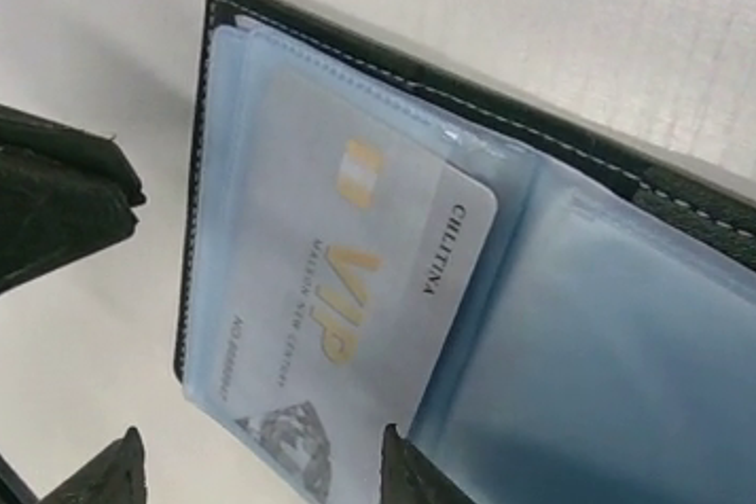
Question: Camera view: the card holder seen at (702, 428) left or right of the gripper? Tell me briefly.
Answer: Right!

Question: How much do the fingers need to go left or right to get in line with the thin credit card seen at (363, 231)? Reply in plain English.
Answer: 0.019 m right to line up with the thin credit card.

